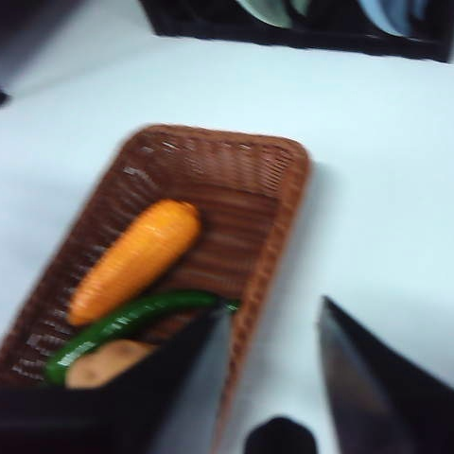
Query: Is the orange corn seen at (165, 231) small enough across to fit a 30 millimeters opening?
Result: no
Query: Report the longest visible dimension of the orange corn seen at (165, 231). Give it in mm.
Result: 142
Query: Depth reading at the basket seen at (244, 180) (mm)?
Result: 424
Query: Could you estimate how far the black dish rack seen at (335, 24) is from the camera (mm)?
Result: 526
